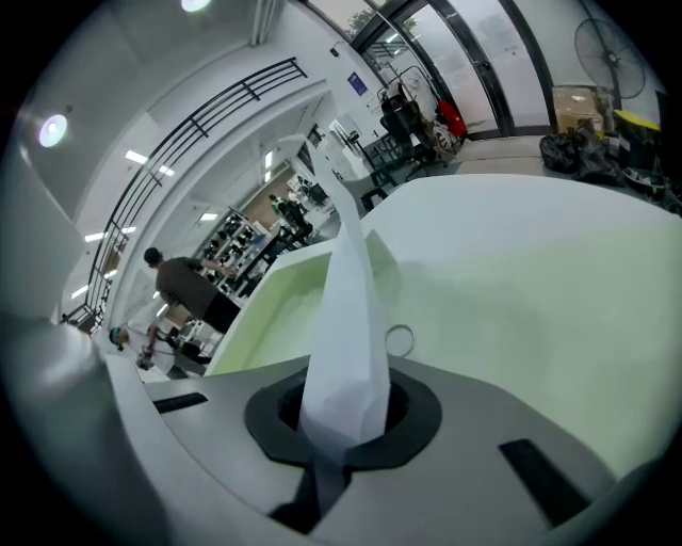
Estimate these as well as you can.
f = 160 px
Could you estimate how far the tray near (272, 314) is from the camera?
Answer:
The depth is 261 millimetres.
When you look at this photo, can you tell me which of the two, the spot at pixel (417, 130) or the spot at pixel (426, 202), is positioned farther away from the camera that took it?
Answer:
the spot at pixel (417, 130)
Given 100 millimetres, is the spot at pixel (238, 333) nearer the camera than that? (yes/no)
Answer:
No.
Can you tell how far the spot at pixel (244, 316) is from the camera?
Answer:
Maybe 222 millimetres.
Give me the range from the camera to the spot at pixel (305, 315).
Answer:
About 233 millimetres.
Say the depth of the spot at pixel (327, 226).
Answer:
3210 millimetres, roughly.
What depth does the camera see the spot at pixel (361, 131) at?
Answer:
2965 millimetres.
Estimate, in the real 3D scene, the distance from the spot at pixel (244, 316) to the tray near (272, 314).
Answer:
They're about 49 millimetres apart.
